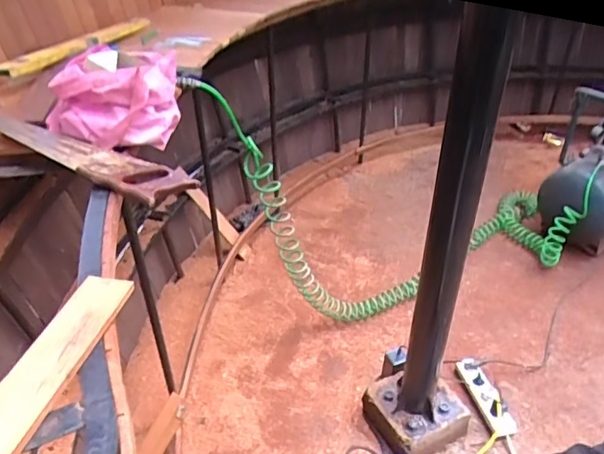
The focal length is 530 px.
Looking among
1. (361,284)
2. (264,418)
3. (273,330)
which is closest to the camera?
(264,418)

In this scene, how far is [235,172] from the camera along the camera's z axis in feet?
7.608

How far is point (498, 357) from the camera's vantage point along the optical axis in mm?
1609

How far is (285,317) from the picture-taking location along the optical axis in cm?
178.9

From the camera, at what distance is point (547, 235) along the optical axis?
1936mm

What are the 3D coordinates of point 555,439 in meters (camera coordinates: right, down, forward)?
(0.690, 0.578, 1.433)

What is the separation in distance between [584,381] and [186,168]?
1516 millimetres

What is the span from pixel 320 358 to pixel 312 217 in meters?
0.765

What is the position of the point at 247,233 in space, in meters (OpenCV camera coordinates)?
(-0.218, 0.027, 2.112)

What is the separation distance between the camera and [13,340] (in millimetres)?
1164

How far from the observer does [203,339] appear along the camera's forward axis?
1.666 meters

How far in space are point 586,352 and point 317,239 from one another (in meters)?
1.031

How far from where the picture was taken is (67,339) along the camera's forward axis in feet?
1.932

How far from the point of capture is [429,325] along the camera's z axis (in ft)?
5.001

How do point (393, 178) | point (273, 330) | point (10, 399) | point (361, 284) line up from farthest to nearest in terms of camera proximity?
point (393, 178), point (361, 284), point (273, 330), point (10, 399)

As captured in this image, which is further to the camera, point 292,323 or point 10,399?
point 292,323

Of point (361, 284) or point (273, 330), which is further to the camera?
point (361, 284)

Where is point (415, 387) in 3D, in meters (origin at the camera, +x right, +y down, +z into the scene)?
(0.310, 0.440, 1.443)

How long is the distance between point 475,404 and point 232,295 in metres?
0.870

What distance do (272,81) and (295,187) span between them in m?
0.483

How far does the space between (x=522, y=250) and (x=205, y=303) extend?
1276mm

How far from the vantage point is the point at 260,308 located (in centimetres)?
183.2

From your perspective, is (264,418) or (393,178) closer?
(264,418)
